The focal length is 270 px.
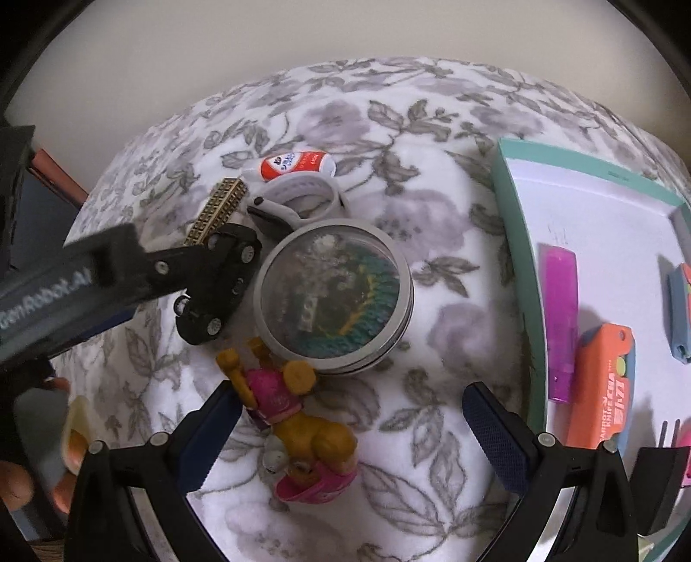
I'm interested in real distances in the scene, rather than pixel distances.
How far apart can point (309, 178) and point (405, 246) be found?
2.88 inches

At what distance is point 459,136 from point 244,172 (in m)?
0.167

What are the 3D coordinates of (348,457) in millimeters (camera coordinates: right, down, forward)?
(-1, 57, 88)

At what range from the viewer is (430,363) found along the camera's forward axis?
11.8 centimetres

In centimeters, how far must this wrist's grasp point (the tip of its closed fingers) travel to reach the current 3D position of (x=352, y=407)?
1.6

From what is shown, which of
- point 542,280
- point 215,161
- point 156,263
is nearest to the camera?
point 156,263

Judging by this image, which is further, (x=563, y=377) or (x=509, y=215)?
(x=509, y=215)

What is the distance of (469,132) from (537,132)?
6.8 cm

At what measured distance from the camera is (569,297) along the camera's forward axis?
10.1cm

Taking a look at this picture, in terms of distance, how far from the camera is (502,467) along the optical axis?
0.220ft

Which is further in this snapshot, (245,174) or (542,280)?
(245,174)

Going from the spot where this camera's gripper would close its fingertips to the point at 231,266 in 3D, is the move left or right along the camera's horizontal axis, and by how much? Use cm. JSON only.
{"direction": "left", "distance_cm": 6.6}

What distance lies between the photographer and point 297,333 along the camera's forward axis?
11.0 centimetres

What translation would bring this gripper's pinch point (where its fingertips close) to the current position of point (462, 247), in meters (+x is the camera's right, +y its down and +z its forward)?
(0.059, -0.068, 0.003)

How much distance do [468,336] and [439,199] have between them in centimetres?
8.3

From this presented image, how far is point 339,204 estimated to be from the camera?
14.0 cm

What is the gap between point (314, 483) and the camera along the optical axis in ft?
0.287

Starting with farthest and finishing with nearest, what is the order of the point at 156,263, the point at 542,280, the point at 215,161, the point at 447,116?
the point at 215,161 → the point at 447,116 → the point at 542,280 → the point at 156,263

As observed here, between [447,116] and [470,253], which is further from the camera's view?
[447,116]

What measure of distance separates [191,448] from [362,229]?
0.351ft

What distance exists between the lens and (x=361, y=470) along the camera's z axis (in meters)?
0.108

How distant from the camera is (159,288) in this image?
0.256 feet

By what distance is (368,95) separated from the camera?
0.649 feet

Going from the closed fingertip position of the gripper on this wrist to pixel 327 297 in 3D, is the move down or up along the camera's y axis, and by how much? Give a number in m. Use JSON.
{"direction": "up", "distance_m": 0.040}

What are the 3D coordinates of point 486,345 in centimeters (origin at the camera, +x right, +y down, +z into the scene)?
(6.5, 1.9, 11.4)

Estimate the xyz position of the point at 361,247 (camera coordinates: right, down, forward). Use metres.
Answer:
(0.005, -0.024, 0.111)

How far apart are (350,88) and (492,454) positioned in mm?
317
